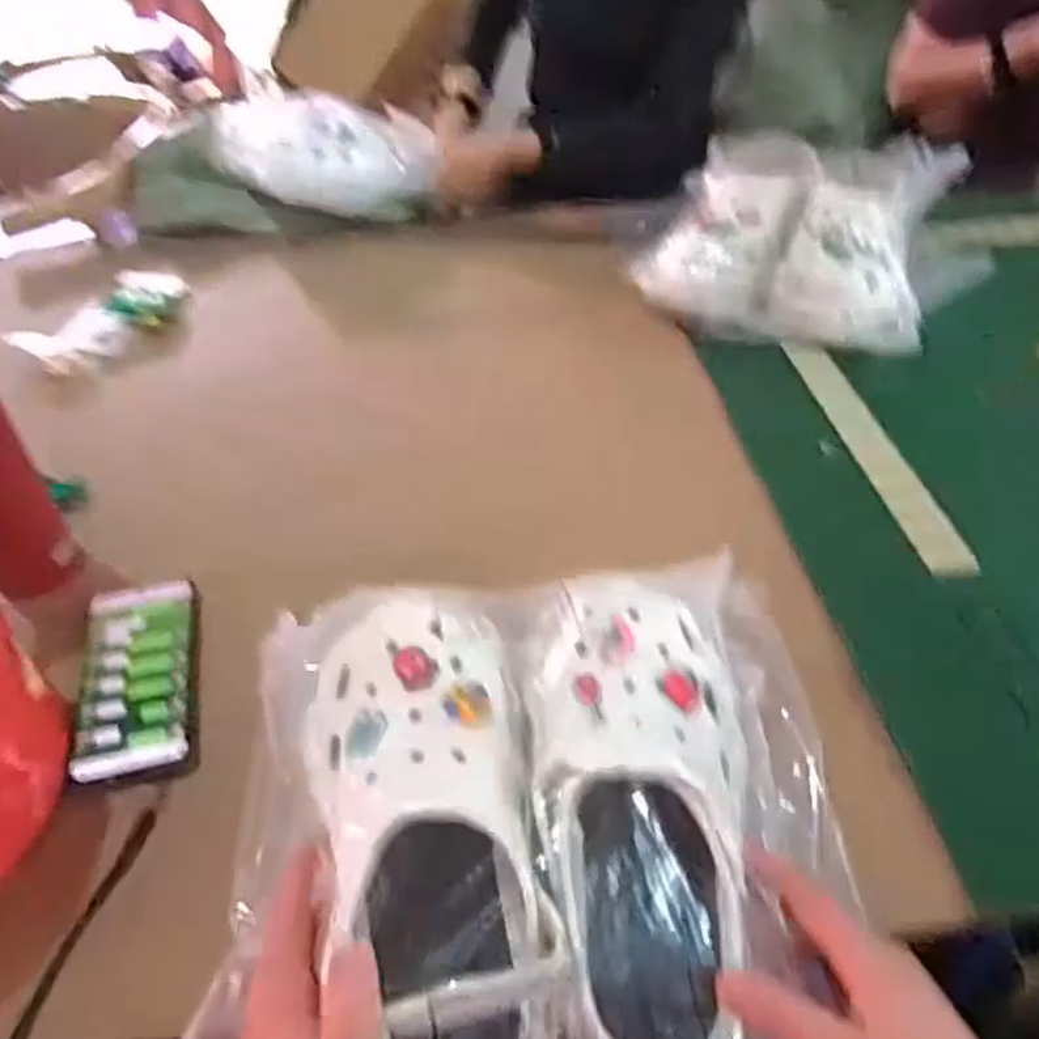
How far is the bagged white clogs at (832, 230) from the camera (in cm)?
96.0
